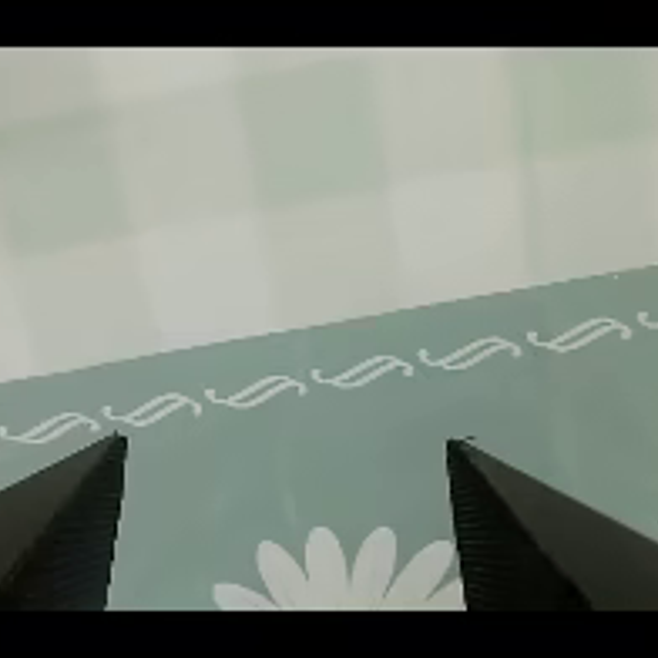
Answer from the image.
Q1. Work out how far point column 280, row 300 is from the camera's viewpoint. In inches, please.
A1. Its depth is about 10.3 in.

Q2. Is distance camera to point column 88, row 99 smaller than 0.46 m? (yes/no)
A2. yes

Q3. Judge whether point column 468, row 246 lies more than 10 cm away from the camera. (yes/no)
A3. yes

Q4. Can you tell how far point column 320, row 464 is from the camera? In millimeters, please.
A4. About 278 mm.

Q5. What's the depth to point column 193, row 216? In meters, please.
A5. Looks like 0.254 m.

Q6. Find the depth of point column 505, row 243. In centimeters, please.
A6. Its depth is about 26.0 cm.

